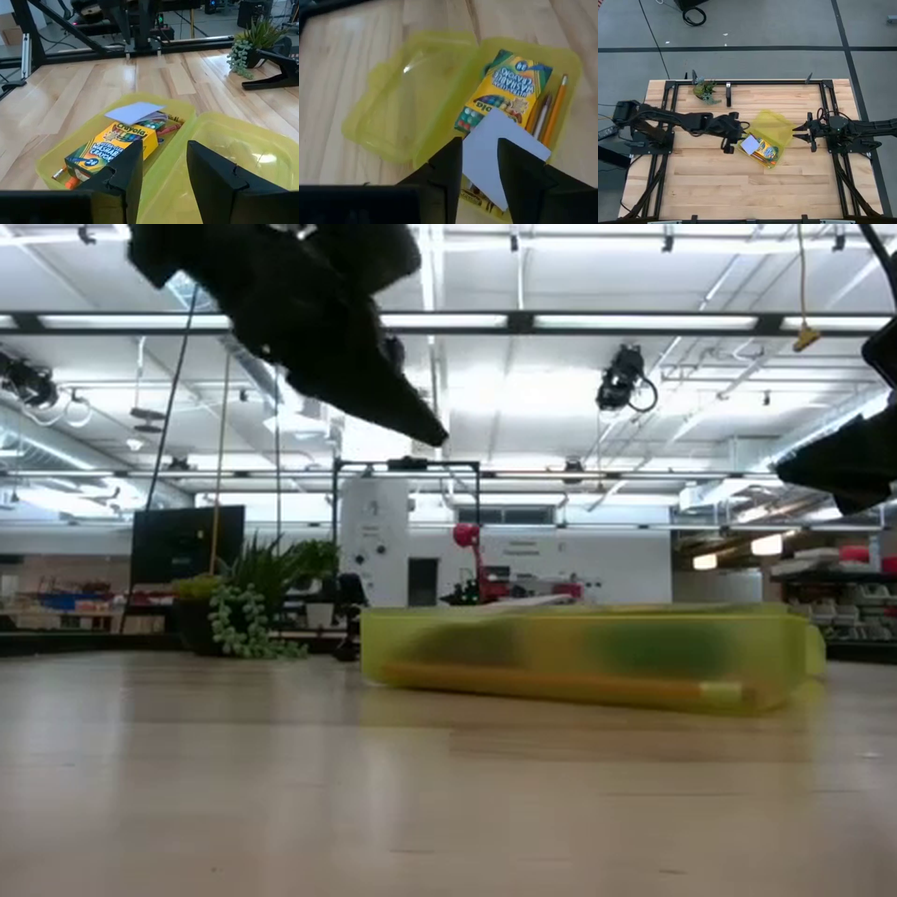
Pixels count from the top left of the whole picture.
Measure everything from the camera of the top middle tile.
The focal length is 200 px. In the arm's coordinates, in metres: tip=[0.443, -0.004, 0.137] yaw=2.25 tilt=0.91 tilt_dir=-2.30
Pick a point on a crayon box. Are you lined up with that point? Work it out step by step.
Crayon box: pixel (510, 87)
Spot straight below the gripper: (501, 194)
Gap right in the picture: about 0.025 m
Gap up in the picture: about 0.117 m
Picture right, in the arm's axes = (cos(yaw), sin(yaw)) = (cos(2.25), sin(2.25)) = (-0.628, 0.778)
Picture up, in the arm's axes = (-sin(yaw), cos(yaw)) = (-0.778, -0.628)
Move = gap right * picture right + gap up * picture up = 0.025 * (-0.628, 0.778) + 0.117 * (-0.778, -0.628) = (-0.107, -0.054) m
New position = tip + move = (0.443, -0.004) + (-0.107, -0.054) = (0.336, -0.058) m
Length of the move = sqrt((-0.107)^2 + (-0.054)^2) = 0.120 m
Lined up (within 0.02 m)? 0.120 >= 0.02, so no
